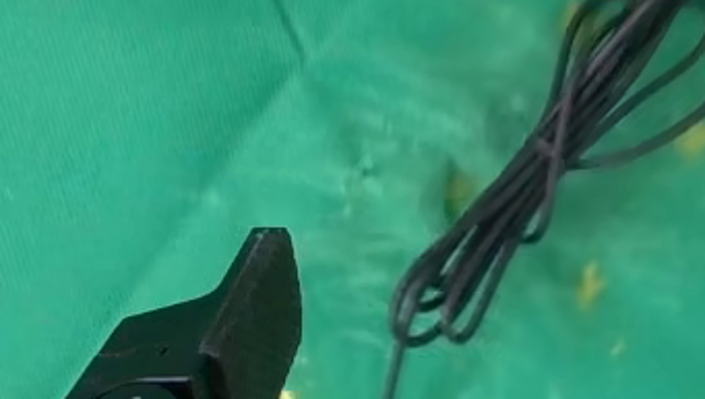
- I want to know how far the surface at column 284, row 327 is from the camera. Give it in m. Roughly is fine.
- approx. 0.14 m
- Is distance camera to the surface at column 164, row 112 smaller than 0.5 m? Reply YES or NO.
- YES
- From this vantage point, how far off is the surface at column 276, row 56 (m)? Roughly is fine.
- approx. 0.25 m
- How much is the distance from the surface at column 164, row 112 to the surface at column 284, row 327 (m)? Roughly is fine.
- approx. 0.12 m
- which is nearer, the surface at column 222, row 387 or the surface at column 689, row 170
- the surface at column 222, row 387
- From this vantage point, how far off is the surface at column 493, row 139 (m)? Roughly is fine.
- approx. 0.26 m
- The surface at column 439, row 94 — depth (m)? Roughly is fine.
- approx. 0.26 m
